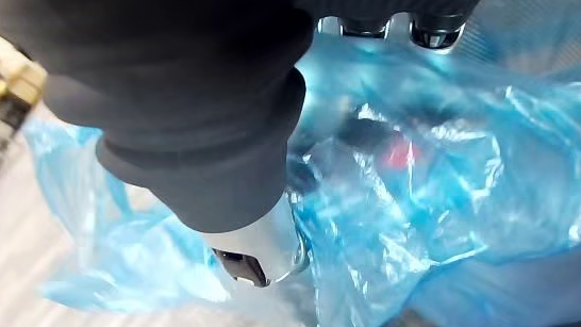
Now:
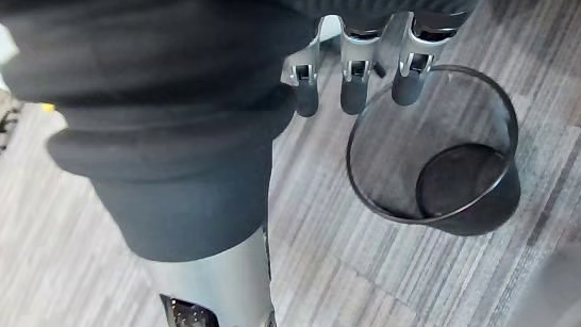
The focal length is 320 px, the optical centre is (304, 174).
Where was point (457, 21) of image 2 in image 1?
on the gripper
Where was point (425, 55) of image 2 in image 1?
on the gripper
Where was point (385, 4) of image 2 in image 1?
on the gripper
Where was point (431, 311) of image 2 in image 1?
out of view
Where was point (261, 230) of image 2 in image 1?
on the gripper
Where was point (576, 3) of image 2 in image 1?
out of view
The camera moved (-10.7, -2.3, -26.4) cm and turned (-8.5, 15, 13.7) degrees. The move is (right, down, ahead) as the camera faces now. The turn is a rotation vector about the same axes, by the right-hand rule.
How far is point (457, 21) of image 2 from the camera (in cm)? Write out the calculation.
In image 1: it moves with the camera, so can't triangulate
Depth ≈ 9.5 cm
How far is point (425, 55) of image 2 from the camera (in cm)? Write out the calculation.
In image 1: it moves with the camera, so can't triangulate
Depth ≈ 12.1 cm
